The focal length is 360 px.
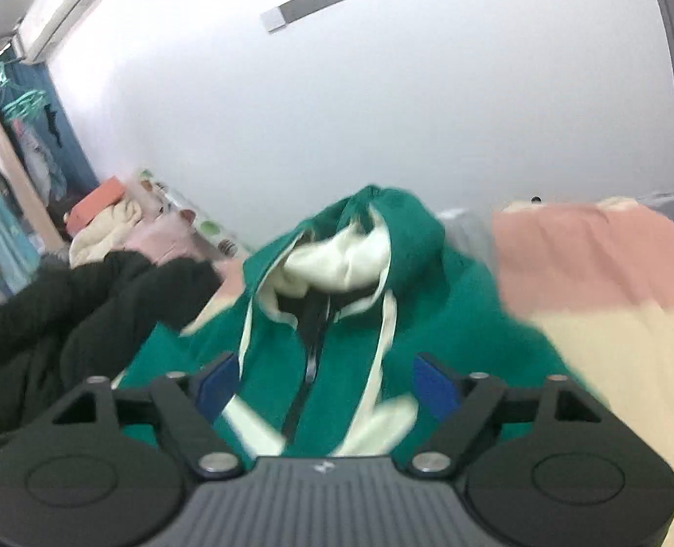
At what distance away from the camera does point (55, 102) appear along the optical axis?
1524mm

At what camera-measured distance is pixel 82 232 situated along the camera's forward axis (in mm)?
1453

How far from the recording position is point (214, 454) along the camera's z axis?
5.9 centimetres

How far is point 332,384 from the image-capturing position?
30.3 centimetres

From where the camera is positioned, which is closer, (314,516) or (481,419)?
(314,516)

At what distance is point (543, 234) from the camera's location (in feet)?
1.121

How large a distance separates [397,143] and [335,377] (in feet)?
3.893

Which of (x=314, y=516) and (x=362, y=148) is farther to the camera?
(x=362, y=148)

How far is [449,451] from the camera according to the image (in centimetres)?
6.1

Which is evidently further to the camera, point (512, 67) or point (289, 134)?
point (289, 134)

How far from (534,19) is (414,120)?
615 millimetres

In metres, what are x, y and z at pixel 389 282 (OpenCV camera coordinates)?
(0.047, 0.008, 0.320)

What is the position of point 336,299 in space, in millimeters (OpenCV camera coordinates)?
(0, 27, 379)

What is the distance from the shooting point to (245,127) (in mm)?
1462

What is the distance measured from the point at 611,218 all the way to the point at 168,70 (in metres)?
1.773

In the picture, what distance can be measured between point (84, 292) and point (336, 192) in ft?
3.604

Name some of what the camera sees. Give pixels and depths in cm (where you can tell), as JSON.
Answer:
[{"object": "black garment", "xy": [77, 321]}, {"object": "bed", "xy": [613, 321], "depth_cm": 23.8}]

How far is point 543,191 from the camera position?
1210 millimetres
